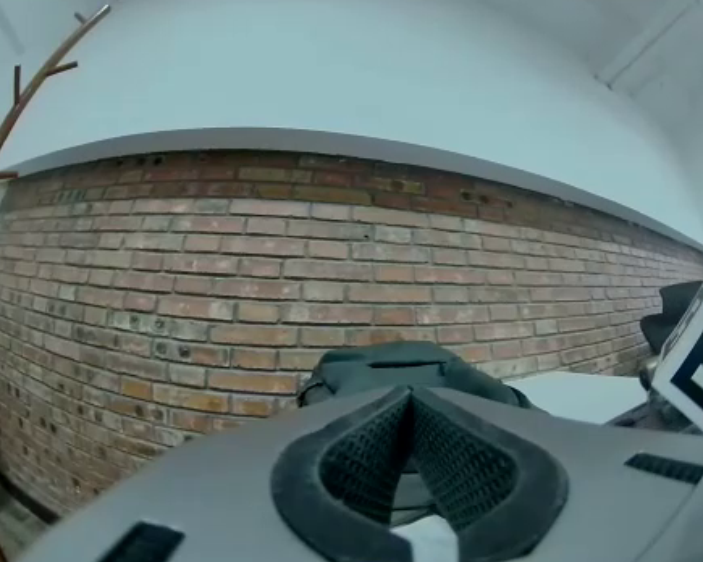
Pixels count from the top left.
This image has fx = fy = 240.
Which is nearer in depth, point <461, 494> or point <409, 75>?
A. point <461, 494>
B. point <409, 75>
=> A
Which is nearer in depth, point <209, 125> or point <613, 163>?
A. point <209, 125>
B. point <613, 163>
=> A
Give me the range from the camera to point <257, 288>.
A. 104.8 cm
B. 166.7 cm
C. 265.3 cm
D. 65.8 cm
=> D
distance camera point <416, 238>
A. 102.1 cm
B. 71.2 cm
C. 146.3 cm
=> B
Checking: how far is point <286, 68> from my camera right now?
A. 65.7 cm
B. 100.6 cm
=> A
How far from point <286, 68> is point <416, 238>?
A. 107.7 cm
B. 162.6 cm
C. 71.3 cm
D. 47.2 cm
=> C
